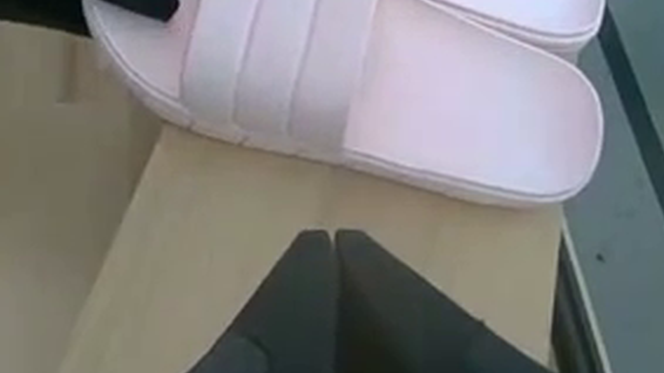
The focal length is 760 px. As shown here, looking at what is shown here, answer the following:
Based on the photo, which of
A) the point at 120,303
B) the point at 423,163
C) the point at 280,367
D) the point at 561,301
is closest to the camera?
the point at 280,367

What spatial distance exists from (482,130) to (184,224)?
5.66 inches

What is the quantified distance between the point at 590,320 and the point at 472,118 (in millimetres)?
237

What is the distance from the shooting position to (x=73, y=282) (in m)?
0.435

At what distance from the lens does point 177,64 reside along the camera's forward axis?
313 millimetres

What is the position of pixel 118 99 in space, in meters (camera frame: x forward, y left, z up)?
(0.491, 0.141, 0.057)

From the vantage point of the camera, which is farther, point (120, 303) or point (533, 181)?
point (533, 181)

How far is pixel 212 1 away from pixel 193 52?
0.023 m

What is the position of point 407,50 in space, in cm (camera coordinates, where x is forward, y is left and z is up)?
(36.1, -3.5, 6.5)

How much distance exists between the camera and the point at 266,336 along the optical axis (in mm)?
73

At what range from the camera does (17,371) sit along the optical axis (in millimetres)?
407

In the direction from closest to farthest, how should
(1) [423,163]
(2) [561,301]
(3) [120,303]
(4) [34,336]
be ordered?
(3) [120,303]
(1) [423,163]
(4) [34,336]
(2) [561,301]

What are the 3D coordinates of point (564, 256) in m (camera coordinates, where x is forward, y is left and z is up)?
(0.543, -0.158, -0.047)

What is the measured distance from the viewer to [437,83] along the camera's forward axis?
36.0cm

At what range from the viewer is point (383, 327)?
78mm

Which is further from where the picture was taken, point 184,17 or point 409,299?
point 184,17

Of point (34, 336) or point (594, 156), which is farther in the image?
point (34, 336)

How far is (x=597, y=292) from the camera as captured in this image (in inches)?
65.01

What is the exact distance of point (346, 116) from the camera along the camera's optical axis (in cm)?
30.7

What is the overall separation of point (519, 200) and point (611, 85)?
1693mm

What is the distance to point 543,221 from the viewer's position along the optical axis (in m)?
0.383

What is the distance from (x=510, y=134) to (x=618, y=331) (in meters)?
1.395

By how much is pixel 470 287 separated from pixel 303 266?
27.2 cm
